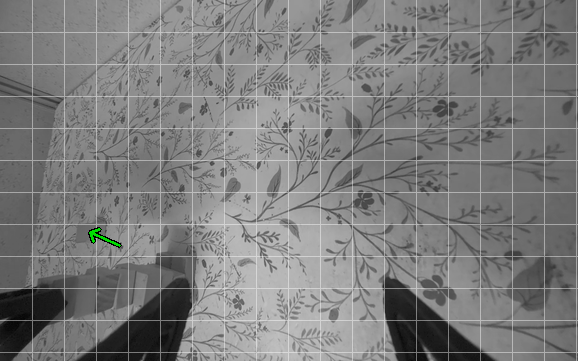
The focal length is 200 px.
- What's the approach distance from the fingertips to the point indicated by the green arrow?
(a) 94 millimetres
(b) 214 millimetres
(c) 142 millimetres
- b
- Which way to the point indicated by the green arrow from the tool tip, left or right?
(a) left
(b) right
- a
